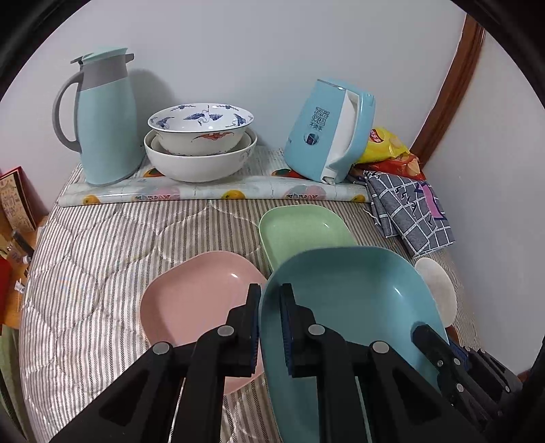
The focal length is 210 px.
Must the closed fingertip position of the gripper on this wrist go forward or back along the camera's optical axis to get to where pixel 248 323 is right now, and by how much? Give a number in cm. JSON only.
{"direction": "back", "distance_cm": 4.6}

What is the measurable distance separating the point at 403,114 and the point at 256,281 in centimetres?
63.2

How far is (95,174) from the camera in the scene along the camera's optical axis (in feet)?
0.856

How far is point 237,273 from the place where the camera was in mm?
239

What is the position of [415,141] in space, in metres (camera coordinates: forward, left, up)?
(0.541, -0.505, 0.329)

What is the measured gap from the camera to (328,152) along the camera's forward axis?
34.5cm

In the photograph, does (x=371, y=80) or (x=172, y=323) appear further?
(x=371, y=80)

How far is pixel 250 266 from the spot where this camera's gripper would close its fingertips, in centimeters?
10.1

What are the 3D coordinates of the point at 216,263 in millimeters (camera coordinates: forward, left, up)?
(236, 61, -30)

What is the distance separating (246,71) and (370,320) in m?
0.454

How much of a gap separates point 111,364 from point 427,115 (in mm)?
935

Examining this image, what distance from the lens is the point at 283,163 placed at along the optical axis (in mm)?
432

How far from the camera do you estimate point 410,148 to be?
56.4cm

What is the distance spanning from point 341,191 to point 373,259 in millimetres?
252

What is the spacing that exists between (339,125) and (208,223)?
26.9 cm

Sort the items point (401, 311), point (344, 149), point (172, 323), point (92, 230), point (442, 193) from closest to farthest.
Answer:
point (401, 311)
point (172, 323)
point (92, 230)
point (344, 149)
point (442, 193)

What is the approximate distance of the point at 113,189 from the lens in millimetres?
263

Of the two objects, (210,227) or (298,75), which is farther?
(298,75)

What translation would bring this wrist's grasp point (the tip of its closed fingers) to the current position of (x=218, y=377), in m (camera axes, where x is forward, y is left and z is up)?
(-0.075, 0.016, -0.011)

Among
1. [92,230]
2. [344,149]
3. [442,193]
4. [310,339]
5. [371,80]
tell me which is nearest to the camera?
[310,339]

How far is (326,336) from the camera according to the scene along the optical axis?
0.074 m

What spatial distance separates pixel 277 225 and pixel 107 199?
28.2 cm

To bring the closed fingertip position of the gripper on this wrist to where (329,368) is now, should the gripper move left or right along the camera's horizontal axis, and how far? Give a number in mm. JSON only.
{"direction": "right", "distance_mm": 20}

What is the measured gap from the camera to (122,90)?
8.07 inches

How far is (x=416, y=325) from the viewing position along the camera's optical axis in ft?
0.413

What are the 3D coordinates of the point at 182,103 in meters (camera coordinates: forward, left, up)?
(0.341, 0.178, 0.275)
